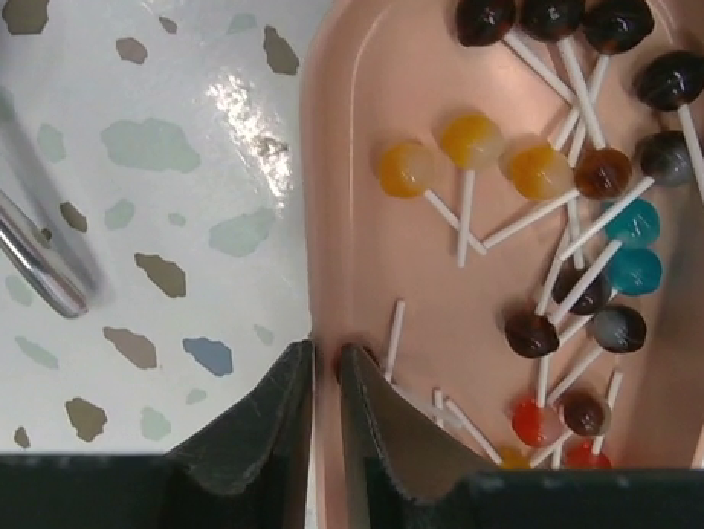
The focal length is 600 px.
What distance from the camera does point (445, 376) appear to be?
7.52 inches

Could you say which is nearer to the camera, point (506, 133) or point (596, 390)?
point (506, 133)

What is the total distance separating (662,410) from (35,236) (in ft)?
0.638

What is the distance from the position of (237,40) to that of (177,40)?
1.6 centimetres

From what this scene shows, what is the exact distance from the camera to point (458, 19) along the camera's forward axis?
0.480ft

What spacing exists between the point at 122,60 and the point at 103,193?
0.039 metres

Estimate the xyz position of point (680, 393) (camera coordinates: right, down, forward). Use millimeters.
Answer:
(94, 37, 174)

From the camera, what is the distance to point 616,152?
15.6cm

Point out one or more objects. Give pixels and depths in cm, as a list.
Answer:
- smooth pink tray (339, 182): 16.6 cm

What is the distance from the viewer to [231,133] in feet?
0.551

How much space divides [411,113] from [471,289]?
0.054 meters

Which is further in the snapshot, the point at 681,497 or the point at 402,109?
the point at 402,109

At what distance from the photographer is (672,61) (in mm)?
145

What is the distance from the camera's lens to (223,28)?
0.156 metres

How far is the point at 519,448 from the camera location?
0.656 ft

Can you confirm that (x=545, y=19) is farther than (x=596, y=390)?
No

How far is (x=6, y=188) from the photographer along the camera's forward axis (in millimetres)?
176

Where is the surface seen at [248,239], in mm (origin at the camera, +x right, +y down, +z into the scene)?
(-31, -8, 181)
